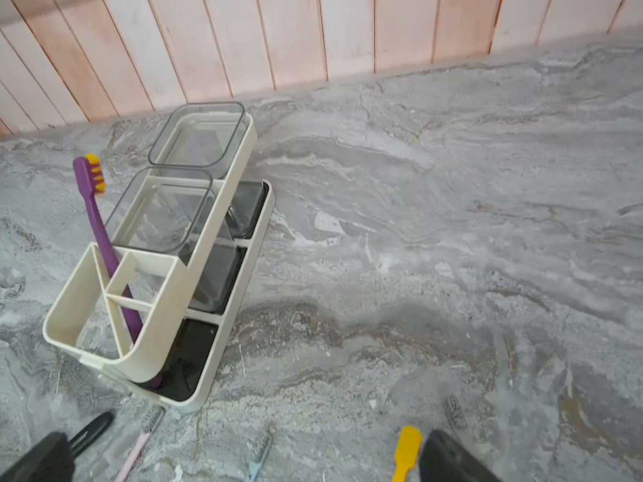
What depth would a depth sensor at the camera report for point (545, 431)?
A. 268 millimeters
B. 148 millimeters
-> A
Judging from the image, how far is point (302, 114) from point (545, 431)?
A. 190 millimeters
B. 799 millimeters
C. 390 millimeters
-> C
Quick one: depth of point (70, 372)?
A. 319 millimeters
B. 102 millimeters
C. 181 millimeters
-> A
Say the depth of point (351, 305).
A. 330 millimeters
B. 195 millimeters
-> A
